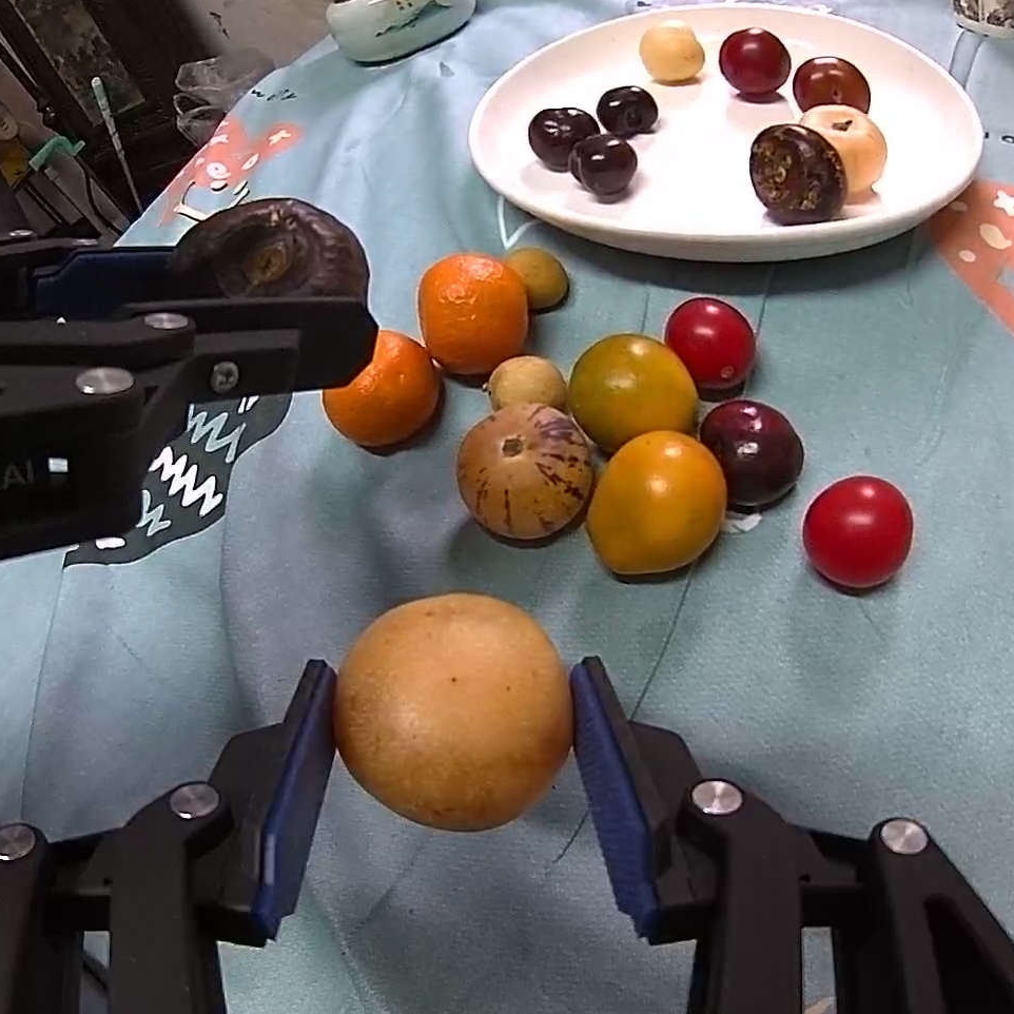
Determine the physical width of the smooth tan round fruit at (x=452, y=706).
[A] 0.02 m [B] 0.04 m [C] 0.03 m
[B] 0.04 m
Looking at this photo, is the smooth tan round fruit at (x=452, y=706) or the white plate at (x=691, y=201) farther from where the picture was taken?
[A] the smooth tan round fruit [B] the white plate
[B] the white plate
